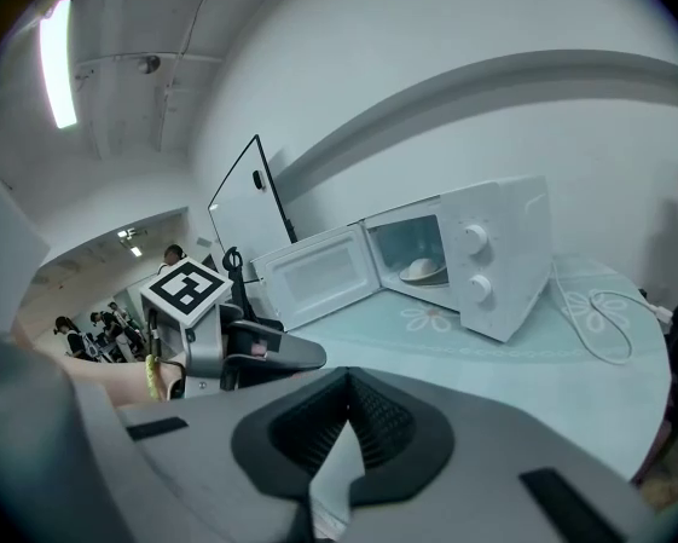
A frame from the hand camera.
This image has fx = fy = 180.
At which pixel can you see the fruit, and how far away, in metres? Not visible.
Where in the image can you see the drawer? Not in the image.
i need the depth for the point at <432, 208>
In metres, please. 0.308 metres.
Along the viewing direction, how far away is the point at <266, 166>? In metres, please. 0.971 metres.
